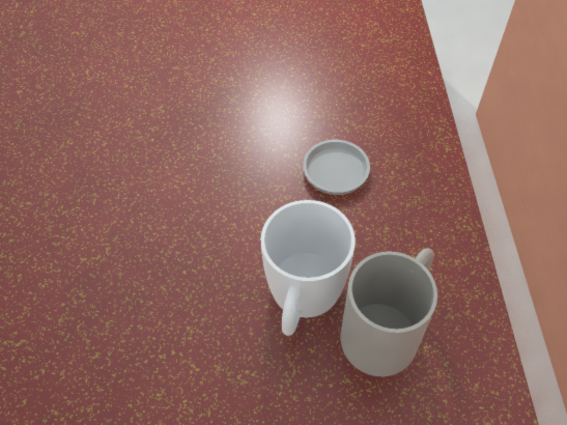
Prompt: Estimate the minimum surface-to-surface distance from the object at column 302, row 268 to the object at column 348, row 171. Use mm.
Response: Around 72 mm.

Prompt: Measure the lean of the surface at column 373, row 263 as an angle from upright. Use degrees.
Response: Around 1°.

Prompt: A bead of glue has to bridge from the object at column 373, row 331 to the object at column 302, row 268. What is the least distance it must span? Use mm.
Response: Around 10 mm.

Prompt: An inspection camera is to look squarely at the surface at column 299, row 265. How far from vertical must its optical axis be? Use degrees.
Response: Around 0°.

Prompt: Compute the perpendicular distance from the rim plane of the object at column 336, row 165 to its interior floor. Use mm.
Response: Around 8 mm.

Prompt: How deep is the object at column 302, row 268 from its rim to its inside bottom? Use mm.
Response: Around 80 mm.

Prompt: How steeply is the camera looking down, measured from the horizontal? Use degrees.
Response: Around 56°.

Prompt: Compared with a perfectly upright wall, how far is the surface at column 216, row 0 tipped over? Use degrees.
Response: Around 90°.

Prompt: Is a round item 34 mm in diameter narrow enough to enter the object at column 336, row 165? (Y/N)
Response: Y.

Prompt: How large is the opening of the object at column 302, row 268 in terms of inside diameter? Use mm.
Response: Around 76 mm.

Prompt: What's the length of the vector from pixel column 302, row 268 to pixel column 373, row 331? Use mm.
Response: Around 143 mm.

